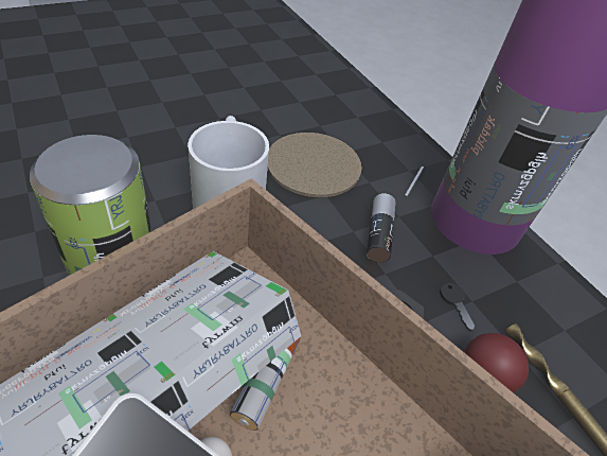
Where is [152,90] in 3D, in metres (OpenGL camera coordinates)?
(-0.186, 0.169, -0.565)

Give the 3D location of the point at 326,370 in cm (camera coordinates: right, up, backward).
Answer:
(1.7, -10.3, -34.4)

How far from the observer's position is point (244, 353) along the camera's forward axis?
283 mm

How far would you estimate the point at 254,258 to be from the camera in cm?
40.6

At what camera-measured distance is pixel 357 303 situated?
13.01 inches

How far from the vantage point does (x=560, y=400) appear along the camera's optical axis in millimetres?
351

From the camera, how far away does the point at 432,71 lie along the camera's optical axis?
205.2cm

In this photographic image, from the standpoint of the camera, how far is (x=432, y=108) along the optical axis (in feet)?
6.062

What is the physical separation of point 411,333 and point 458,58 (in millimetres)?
2134

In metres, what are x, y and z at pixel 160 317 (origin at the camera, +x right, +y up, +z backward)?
(-0.092, -0.057, -0.298)

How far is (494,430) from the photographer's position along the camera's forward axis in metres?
0.289

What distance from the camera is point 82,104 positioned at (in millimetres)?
530

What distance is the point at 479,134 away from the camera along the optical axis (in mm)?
383
